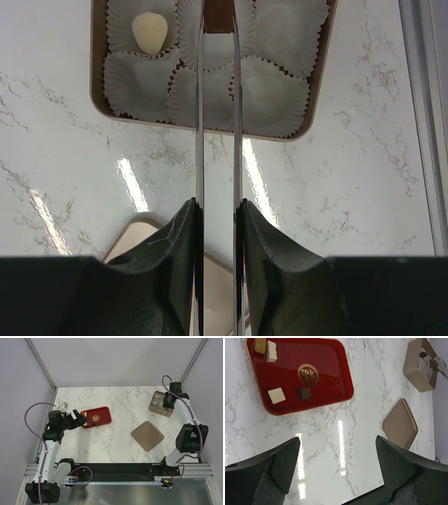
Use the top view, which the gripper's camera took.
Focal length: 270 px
the spot at <305, 101> camera depth: 24.8 centimetres.
distance the spot at <294, 57> to the spot at <305, 101>: 4.4 centimetres.
depth at the spot at <210, 99>: 26.6 centimetres.
